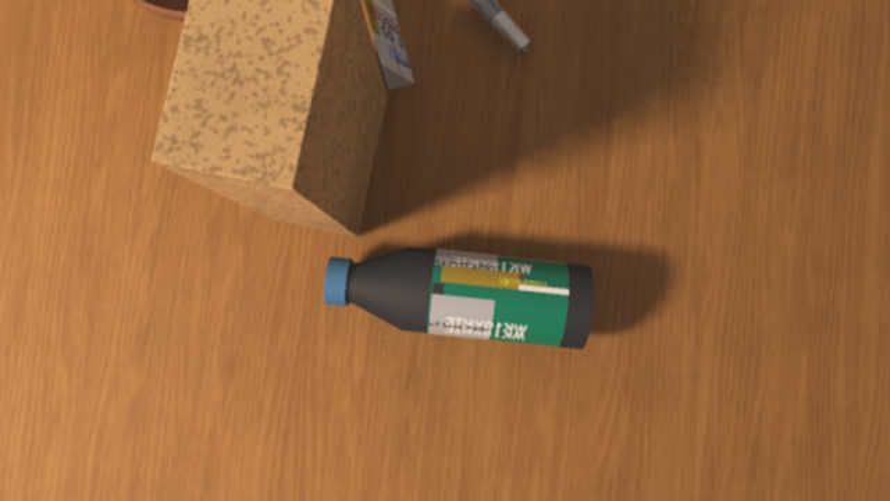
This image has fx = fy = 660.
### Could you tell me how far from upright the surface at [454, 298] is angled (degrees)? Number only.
83

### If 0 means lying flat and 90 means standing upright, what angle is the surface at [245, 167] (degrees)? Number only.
0

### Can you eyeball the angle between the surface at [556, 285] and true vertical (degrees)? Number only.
67

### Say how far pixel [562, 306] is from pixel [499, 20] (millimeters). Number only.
196

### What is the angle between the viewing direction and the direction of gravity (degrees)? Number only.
4

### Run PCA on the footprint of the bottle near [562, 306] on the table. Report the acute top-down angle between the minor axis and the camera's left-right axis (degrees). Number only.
83

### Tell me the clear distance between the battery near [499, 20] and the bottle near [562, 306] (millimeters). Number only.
138

